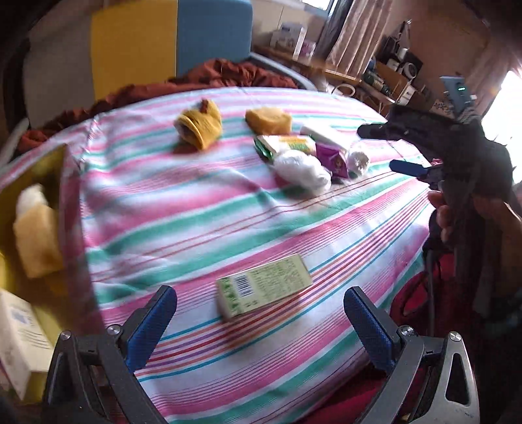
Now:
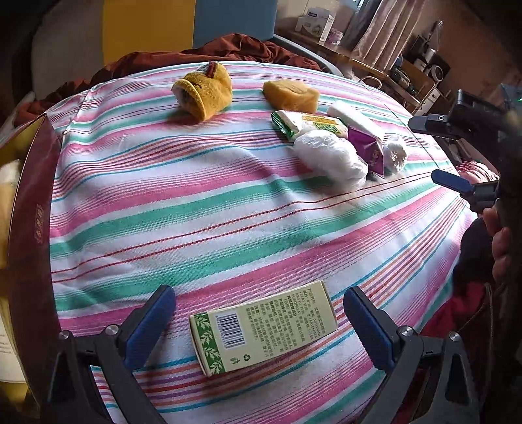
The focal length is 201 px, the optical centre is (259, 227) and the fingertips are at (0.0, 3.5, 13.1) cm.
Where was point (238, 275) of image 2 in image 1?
[242, 259]
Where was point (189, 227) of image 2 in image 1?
[205, 230]
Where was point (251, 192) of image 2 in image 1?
[245, 202]
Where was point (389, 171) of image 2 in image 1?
[355, 174]
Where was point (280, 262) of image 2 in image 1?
[270, 248]
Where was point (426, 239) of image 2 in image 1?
[391, 225]
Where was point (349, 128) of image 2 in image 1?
[316, 144]
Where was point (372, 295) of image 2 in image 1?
[342, 268]
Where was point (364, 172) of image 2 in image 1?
[328, 179]
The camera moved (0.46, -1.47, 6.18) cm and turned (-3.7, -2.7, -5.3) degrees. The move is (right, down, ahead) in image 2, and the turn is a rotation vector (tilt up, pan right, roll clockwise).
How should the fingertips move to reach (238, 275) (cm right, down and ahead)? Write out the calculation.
Same point in image 1: (242, 259)
Lens distortion: small
With the camera's turn undone = (242, 259) rotated by (3.7, 2.7, 5.3) degrees = (249, 244)
Disparity in y = 244 − 275 = -31 px
Pixels from centre = 244 − 227 = 17 px
Depth = (focal length × move down − pixels from centre × move ahead) / disparity = (201 × (-1.47) − 17 × 6.18) / (-31) = (-295.47 − 105.06) / (-31) = -400.53 / (-31) = 12.9 cm
Right of the camera = (x − centre x) × depth / focal length = (238 − 259) × 12.9 / 201 = -1.3 cm
Down from the camera = (y − centre y) × depth / focal length = (275 − 227) × 12.9 / 201 = 3.1 cm
Offset = (right, down, depth) − fingertips = (-1.3, 3.1, 12.9) − (0.0, 3.5, 13.1) = (-1.3, -0.4, -0.2) cm
If I closed now, would that point be between the fingertips? yes
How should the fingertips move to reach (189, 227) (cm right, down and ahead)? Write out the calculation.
Same point in image 1: (205, 230)
Lens distortion: small
With the camera's turn undone = (205, 230) rotated by (3.7, 2.7, 5.3) degrees = (215, 213)
Disparity in x = 215 − 189 = 26 px
Pixels from centre = 215 − 259 = -44 px
Depth = (focal length × move right − pixels from centre × move ahead) / disparity = (201 × 0.46 − (-44) × 6.18) / 26 = (92.46 − (-271.92)) / 26 = 364.38 / 26 = 14.0 cm
Right of the camera ≈ -5.1 cm
Down from the camera ≈ 0.0 cm
Offset = (right, down, depth) − fingertips = (-5.1, 0.0, 14.0) − (0.0, 3.5, 13.1) = (-5.1, -3.5, 0.9) cm
If I closed now, would that point be between the fingertips? no
